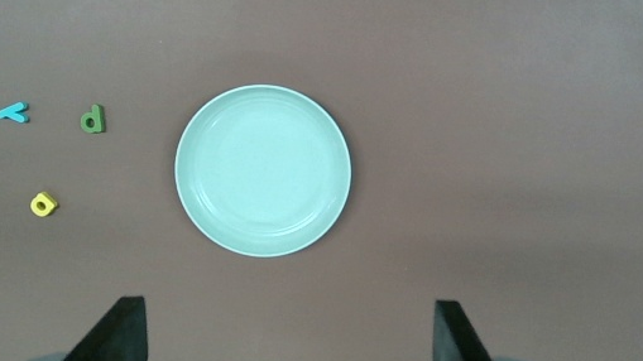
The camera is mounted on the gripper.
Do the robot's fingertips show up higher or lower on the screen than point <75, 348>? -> The robot's fingertips are higher in the camera image.
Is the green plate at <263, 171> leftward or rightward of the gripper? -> Hmm, left.
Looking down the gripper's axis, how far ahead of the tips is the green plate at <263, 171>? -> 40.8 cm along the approach axis.
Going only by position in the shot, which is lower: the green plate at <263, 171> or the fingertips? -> The fingertips are lower in the shot.
